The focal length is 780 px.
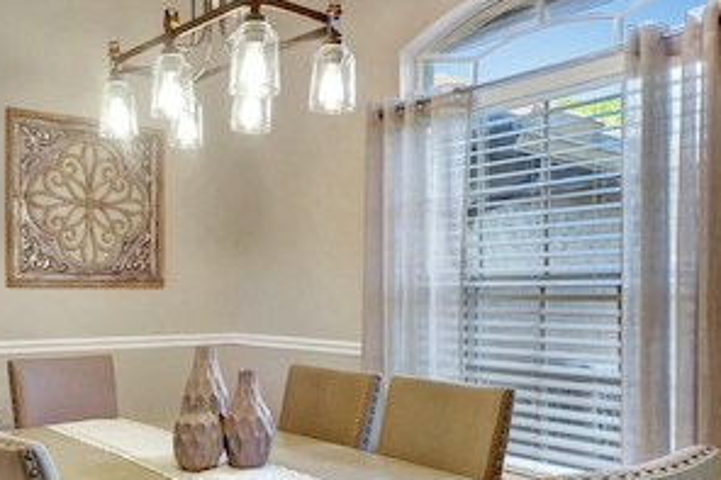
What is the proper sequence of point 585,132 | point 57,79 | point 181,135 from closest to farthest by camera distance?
point 181,135 → point 585,132 → point 57,79

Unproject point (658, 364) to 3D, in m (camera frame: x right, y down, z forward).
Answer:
(0.93, 0.40, 2.64)

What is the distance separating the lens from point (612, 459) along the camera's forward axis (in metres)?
2.97

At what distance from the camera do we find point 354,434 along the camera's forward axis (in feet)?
8.74

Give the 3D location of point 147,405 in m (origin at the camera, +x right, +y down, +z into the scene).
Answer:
(-1.19, 0.92, 4.16)

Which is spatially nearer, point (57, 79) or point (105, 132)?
point (105, 132)

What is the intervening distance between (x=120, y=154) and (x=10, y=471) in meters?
2.98

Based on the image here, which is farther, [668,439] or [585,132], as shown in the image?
[585,132]

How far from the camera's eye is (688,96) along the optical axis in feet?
8.81

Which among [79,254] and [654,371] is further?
[79,254]

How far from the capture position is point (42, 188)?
3.80 meters

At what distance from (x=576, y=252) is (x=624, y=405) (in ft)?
2.05

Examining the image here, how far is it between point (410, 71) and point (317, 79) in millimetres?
1565

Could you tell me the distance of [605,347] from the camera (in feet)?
9.82

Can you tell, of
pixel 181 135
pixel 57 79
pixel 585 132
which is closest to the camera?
pixel 181 135

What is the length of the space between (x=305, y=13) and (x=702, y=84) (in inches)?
50.9

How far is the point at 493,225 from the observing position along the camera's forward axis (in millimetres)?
3368

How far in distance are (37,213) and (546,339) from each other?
2.48 meters

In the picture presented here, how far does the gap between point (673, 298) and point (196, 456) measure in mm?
1588

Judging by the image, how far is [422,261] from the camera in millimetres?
3453

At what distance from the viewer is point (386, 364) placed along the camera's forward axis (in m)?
3.51

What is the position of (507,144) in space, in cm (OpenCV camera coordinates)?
(57, -38, 335)

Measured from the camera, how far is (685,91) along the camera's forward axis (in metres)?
2.69
